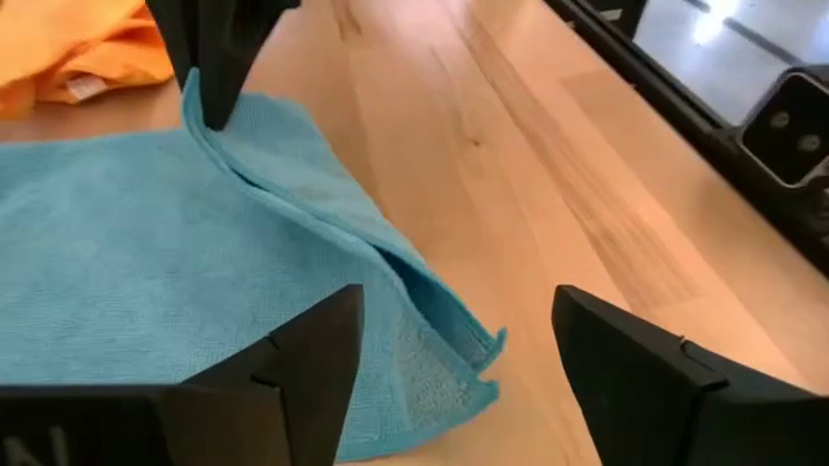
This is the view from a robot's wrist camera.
Operator: For someone standing in front of the camera and facing it, is the cloth located at 82,45 to their left or right?
Robot: right
Operator: Would swinging the camera right bring the teal-blue microfiber towel located at 185,232 closer to the middle of the image?
Robot: no
